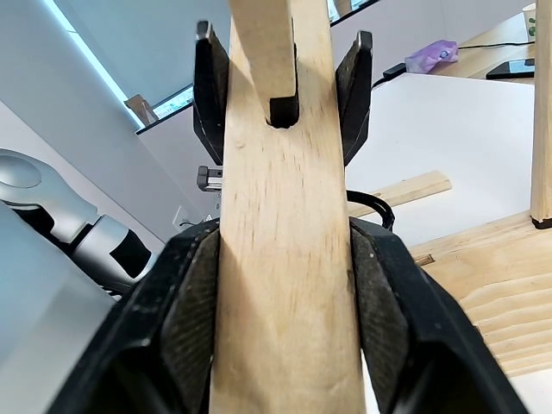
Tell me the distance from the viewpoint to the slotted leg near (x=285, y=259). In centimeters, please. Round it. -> The slotted leg near (x=285, y=259) lies at roughly 8 cm from the camera.
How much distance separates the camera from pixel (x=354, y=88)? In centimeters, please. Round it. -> From the lens, pixel (x=354, y=88) is about 9 cm away.
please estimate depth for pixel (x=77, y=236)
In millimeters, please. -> In this image, the depth of pixel (x=77, y=236) is roughly 306 mm.
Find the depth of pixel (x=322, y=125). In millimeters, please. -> From the viewpoint of this photo, pixel (x=322, y=125) is 96 mm away.
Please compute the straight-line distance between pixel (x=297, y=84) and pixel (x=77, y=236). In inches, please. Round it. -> The real-world distance between pixel (x=297, y=84) and pixel (x=77, y=236) is approximately 13 in.
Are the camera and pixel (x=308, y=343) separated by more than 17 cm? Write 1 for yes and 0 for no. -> 0
